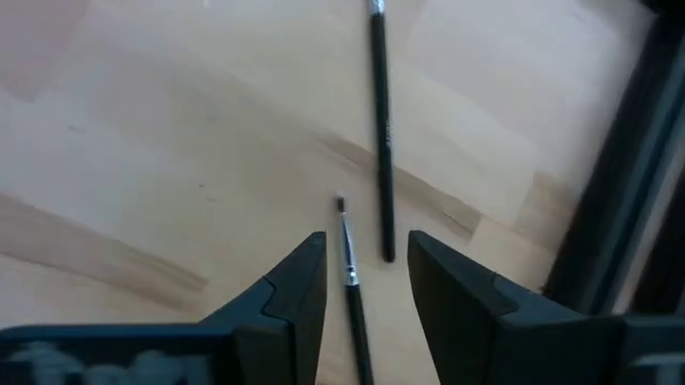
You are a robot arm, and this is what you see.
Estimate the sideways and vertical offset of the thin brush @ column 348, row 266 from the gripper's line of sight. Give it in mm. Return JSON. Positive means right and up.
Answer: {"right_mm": -7, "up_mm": -28}
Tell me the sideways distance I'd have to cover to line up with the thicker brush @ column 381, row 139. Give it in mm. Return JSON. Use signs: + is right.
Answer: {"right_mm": 7}
